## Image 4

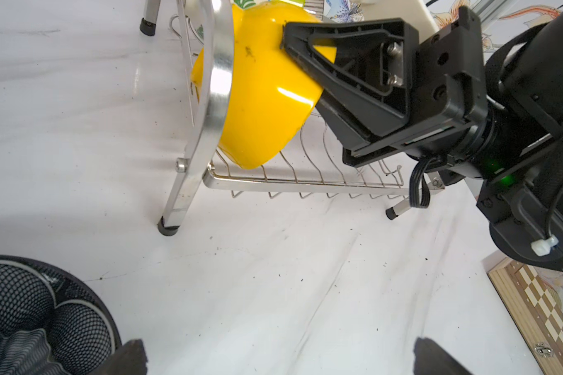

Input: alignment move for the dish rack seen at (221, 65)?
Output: 2.9 centimeters to the left and 8.1 centimeters up
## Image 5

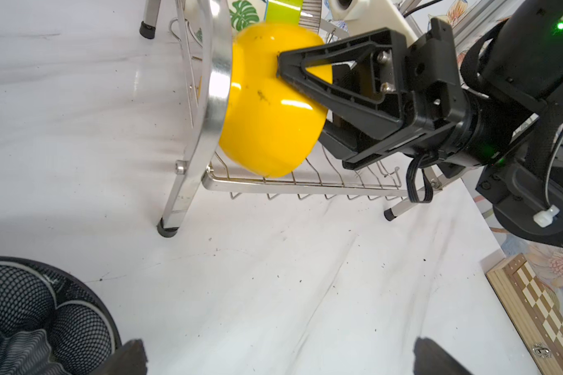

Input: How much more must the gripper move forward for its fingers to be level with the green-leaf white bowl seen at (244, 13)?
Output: 21.0 centimeters
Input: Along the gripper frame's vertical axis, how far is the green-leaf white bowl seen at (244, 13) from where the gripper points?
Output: 11.2 centimeters up
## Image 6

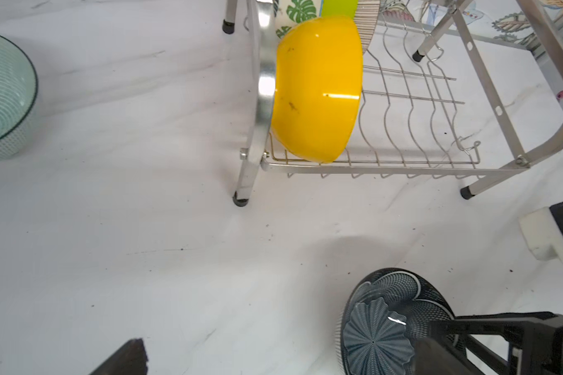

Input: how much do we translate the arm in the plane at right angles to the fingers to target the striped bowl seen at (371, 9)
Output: 8.8 centimeters to the right and 11.9 centimeters up
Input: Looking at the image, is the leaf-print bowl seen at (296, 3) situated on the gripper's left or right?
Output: right
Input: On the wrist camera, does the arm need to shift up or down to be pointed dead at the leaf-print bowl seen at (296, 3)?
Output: up
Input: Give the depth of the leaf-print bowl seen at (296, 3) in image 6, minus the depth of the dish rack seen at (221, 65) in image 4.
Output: 10.1 centimeters
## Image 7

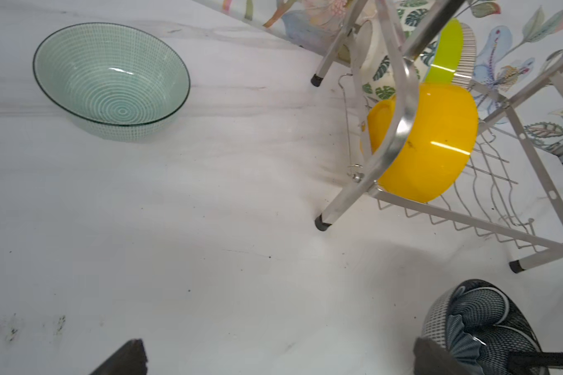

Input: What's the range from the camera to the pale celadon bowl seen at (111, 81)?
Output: 27.1 centimeters
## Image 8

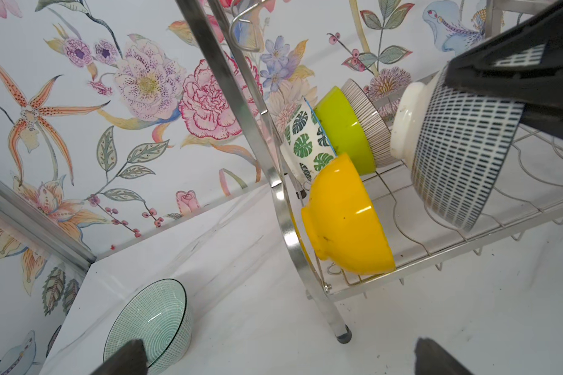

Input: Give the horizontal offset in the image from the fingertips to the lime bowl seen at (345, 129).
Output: 7.5 centimeters to the right
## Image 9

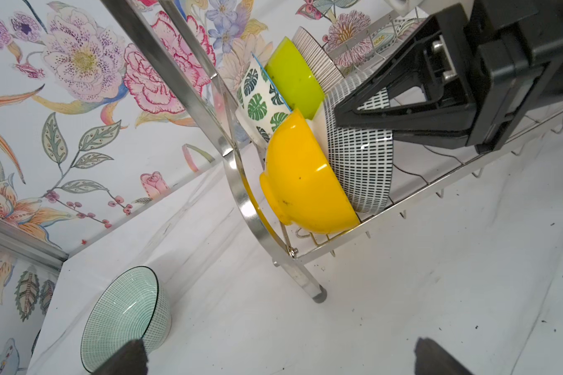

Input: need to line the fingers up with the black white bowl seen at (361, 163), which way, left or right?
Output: right
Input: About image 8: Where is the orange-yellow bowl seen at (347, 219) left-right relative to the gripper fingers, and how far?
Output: 5.5 centimeters to the right
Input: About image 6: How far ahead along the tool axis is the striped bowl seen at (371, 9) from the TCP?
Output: 24.4 centimeters
